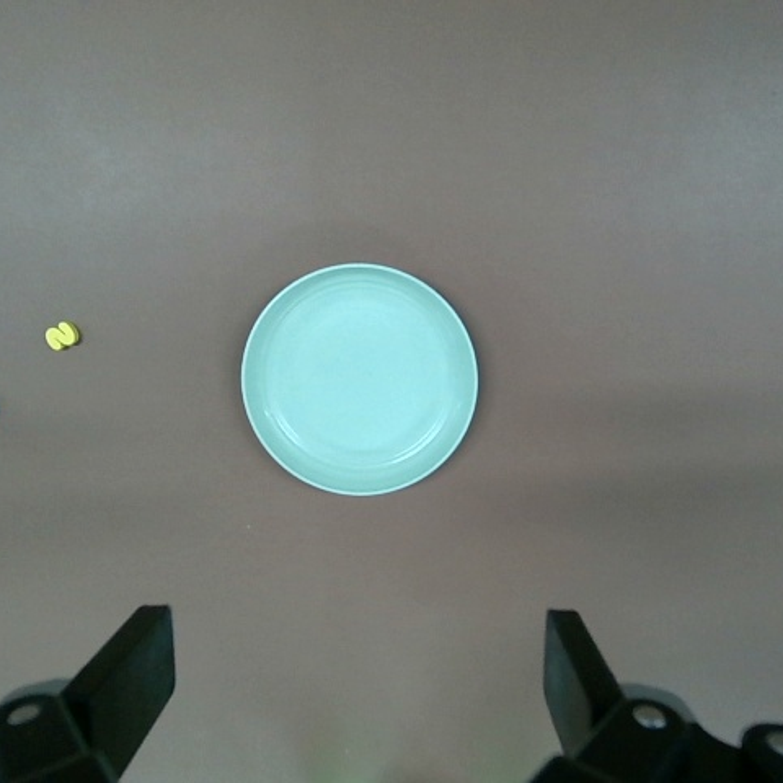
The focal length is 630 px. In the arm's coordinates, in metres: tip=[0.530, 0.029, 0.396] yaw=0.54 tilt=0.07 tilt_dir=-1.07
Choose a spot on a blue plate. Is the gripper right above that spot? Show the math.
Blue plate: pixel (361, 376)
Spot straight below the gripper: (391, 380)
Offset right in the image ≈ -0.026 m
Offset up in the image ≈ 0.005 m
Image right, in the arm's axes = (cos(yaw), sin(yaw)) = (cos(0.54), sin(0.54)) = (0.858, 0.514)
Image up, in the arm's axes = (-sin(yaw), cos(yaw)) = (-0.514, 0.858)
Move = offset right · image right + offset up · image up = -0.026 · (0.858, 0.514) + 0.005 · (-0.514, 0.858) = (-0.025, -0.009) m
Target = tip + move = (0.530, 0.029) + (-0.025, -0.009) = (0.505, 0.020) m
Distance to move = √((-0.025)² + (-0.009)²) = 0.027 m
Lined up (within 0.02 m)? 0.027 ≥ 0.02, so no
